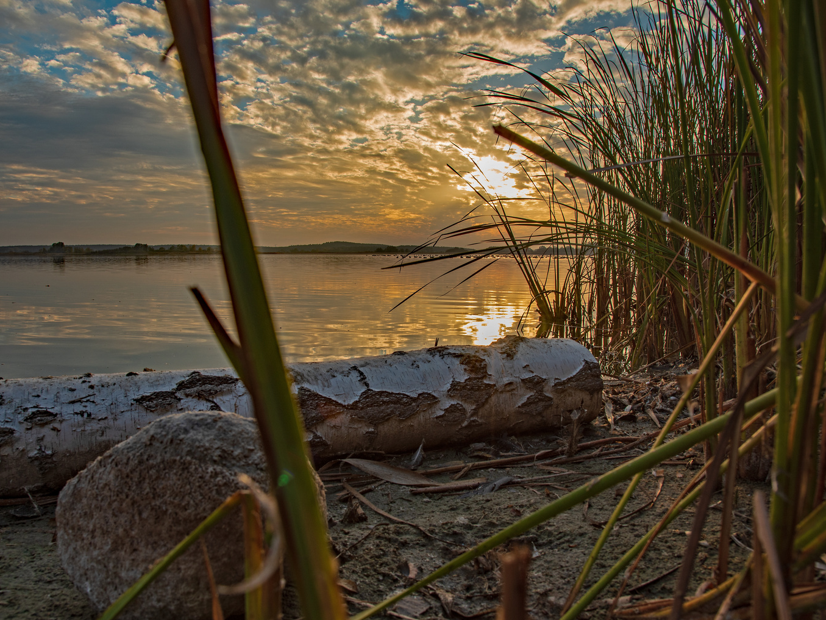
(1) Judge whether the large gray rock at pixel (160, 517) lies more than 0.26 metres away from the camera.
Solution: Yes
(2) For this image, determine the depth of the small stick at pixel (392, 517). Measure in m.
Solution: 0.779 metres or so.
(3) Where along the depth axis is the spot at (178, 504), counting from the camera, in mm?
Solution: About 568 millimetres from the camera.
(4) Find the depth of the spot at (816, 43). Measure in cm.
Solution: Depth: 33.8 centimetres.
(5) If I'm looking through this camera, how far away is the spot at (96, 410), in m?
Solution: Estimated at 0.918 metres.
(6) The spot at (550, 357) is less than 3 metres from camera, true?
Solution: Yes
